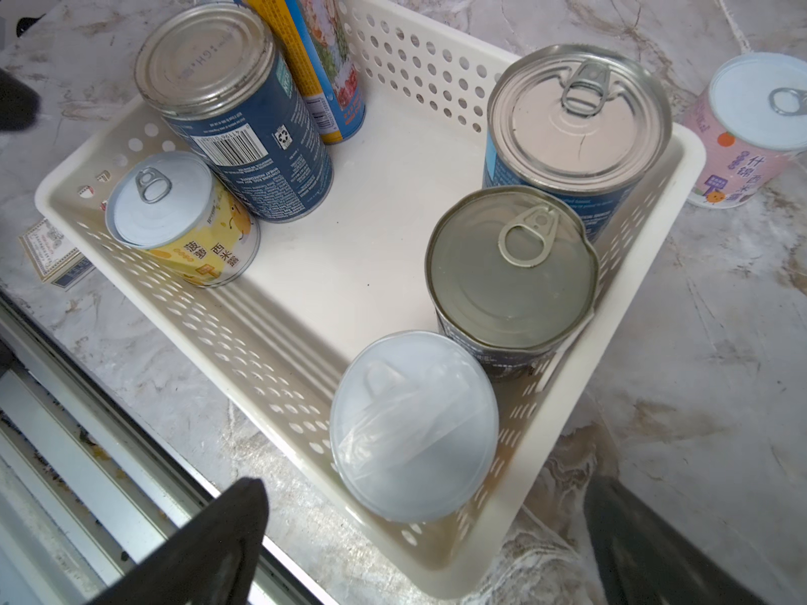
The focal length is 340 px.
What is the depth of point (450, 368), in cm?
15.2
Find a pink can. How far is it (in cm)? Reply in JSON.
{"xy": [748, 142], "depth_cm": 21.2}
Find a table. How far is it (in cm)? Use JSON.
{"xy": [738, 366], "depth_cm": 22.6}
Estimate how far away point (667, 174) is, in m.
0.192
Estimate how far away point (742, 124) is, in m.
0.215
